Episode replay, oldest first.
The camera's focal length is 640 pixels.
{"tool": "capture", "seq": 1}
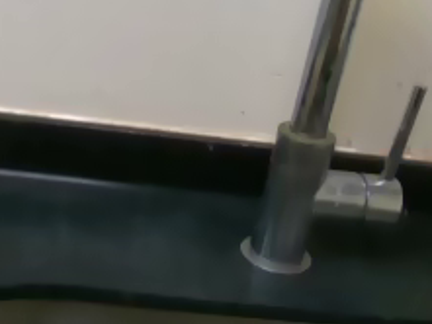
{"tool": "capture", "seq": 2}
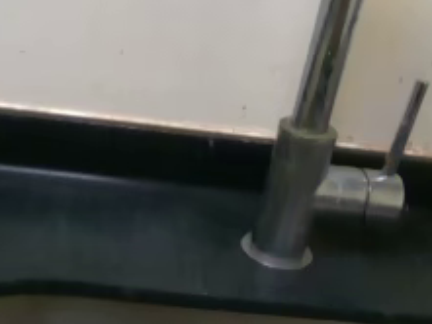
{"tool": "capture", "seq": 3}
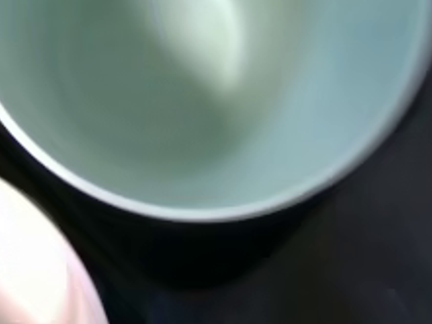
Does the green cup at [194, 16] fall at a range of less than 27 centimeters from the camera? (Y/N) Y
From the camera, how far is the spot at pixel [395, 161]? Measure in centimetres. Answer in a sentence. I'd estimate 19.2 centimeters.
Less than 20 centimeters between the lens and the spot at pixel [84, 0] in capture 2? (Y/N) N
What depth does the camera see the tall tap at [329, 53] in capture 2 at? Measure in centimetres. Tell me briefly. Estimated at 35.3 centimeters.
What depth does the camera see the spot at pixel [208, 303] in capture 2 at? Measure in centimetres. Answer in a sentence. The depth is 35.0 centimeters.
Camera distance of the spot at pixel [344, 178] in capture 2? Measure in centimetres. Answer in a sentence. The spot at pixel [344, 178] in capture 2 sits about 38.8 centimeters away.
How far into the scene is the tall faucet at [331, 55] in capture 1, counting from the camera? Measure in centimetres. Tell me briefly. Around 35.4 centimeters.
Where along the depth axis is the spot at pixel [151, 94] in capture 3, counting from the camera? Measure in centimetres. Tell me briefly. 17.8 centimeters or so.
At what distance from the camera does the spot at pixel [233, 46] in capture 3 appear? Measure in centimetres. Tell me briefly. Around 17.6 centimeters.
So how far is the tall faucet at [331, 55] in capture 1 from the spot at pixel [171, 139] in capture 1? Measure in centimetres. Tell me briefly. Approximately 13.9 centimeters.
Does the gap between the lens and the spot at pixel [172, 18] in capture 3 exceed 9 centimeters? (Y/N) Y
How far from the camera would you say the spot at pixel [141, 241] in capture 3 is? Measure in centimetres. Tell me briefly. Roughly 18.1 centimeters from the viewpoint.
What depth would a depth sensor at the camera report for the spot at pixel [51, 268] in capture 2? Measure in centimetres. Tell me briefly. About 34.8 centimeters from the camera.
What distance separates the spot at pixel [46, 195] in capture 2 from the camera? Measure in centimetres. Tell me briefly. Depth: 41.4 centimeters.
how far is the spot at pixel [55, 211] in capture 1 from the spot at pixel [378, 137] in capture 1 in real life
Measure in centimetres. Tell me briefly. Straight line: 23.9 centimeters.
